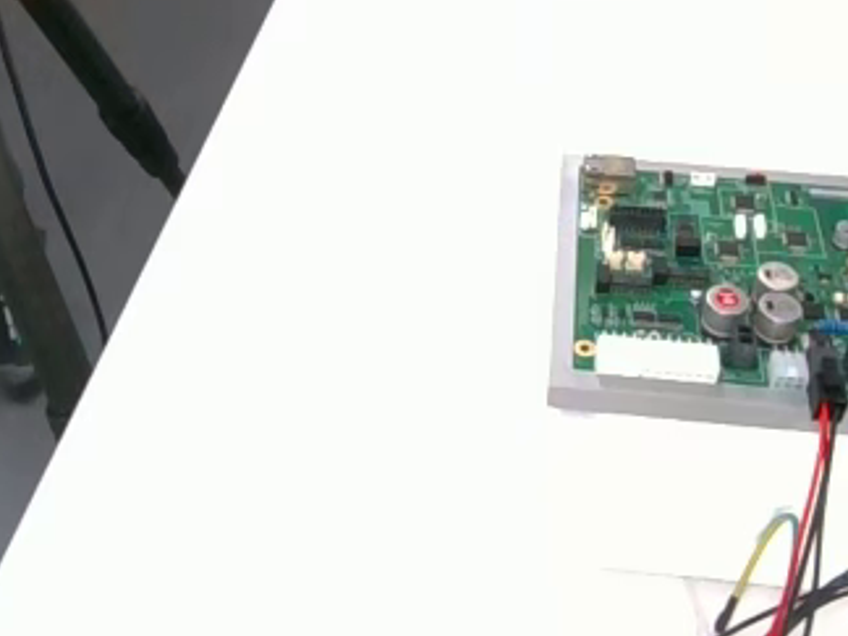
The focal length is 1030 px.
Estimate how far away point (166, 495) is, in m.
0.571
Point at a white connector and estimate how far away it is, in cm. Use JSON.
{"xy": [611, 352], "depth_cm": 45.3}
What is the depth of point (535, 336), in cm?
66.1
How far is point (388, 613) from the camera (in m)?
0.523
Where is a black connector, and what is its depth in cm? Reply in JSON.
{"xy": [828, 388], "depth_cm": 42.9}
